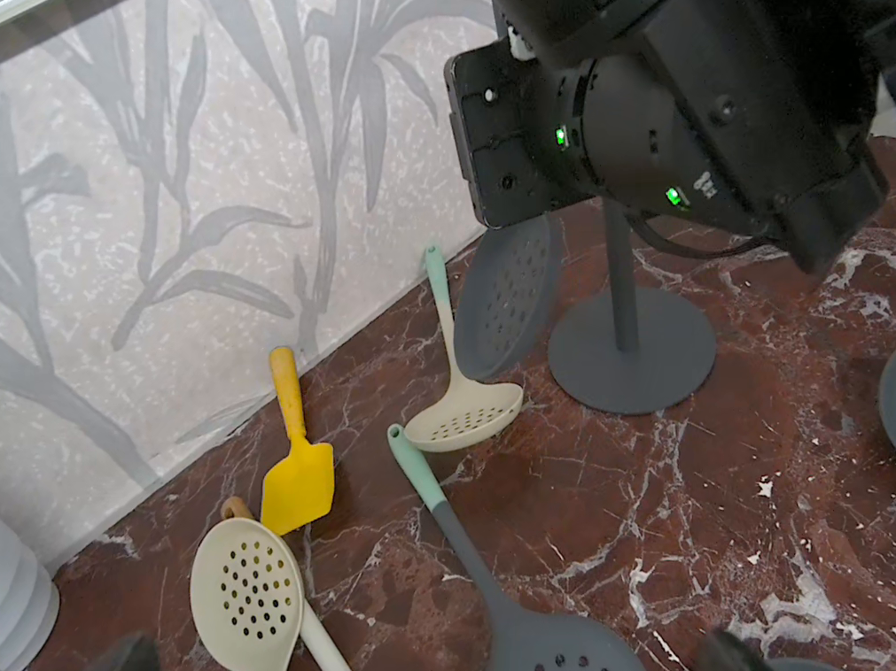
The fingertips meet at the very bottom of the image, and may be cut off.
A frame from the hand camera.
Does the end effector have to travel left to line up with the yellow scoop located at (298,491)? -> Yes.
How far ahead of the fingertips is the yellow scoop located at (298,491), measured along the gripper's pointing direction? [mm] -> 334
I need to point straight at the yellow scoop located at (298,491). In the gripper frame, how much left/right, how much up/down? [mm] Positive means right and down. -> [-115, 260]
